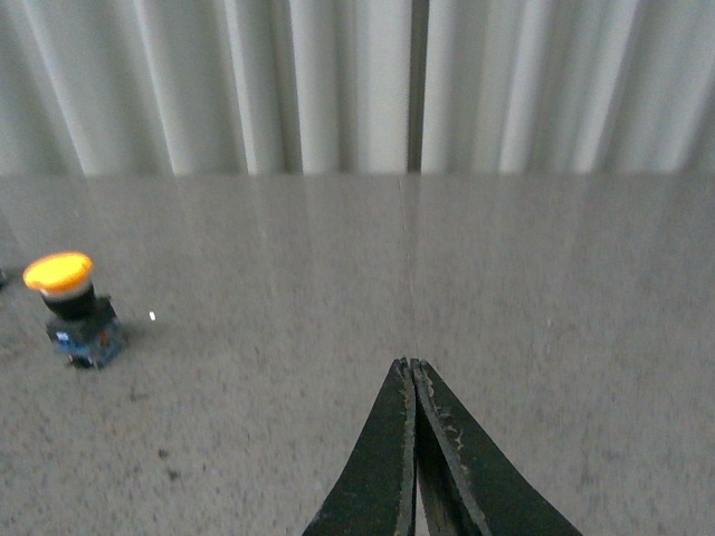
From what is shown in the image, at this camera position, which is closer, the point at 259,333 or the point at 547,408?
the point at 547,408

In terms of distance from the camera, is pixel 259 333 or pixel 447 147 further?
pixel 447 147

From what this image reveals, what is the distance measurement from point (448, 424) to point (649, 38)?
2.331 feet

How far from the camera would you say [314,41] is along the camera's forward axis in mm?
580

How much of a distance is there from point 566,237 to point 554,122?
254 mm

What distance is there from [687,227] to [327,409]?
1.536 ft

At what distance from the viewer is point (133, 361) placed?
323 mm

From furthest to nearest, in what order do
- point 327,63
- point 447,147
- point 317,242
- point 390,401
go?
point 447,147 > point 327,63 > point 317,242 > point 390,401

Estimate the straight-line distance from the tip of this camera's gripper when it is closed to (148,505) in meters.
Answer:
0.201

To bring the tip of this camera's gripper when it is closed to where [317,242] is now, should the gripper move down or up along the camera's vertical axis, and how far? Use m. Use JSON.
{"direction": "up", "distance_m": 0.055}

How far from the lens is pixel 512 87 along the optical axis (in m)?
0.602

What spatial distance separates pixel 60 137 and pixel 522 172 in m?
0.701

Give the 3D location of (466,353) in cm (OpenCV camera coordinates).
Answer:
(7.9, 5.9, 32.5)

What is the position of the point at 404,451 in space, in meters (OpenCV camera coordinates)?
(0.007, 0.028, 0.070)

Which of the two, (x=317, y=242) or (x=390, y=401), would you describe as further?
(x=317, y=242)

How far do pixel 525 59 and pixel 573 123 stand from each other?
130 millimetres

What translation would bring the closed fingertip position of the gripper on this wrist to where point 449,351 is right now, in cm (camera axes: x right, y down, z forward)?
(6.0, 3.5, 22.7)

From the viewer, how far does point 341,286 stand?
401mm

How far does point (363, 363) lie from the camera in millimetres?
318

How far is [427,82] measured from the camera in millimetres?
596

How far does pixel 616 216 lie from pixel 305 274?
376 millimetres

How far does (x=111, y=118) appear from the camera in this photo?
0.648 meters

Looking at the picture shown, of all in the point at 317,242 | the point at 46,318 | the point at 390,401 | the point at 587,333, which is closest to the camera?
the point at 390,401

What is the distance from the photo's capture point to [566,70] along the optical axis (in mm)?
606

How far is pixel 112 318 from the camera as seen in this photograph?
12.52 inches

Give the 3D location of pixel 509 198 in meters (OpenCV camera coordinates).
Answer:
(0.196, -0.097, 0.573)

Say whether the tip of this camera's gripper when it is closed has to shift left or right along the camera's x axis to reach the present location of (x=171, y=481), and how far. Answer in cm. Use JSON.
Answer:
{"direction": "left", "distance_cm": 11.0}
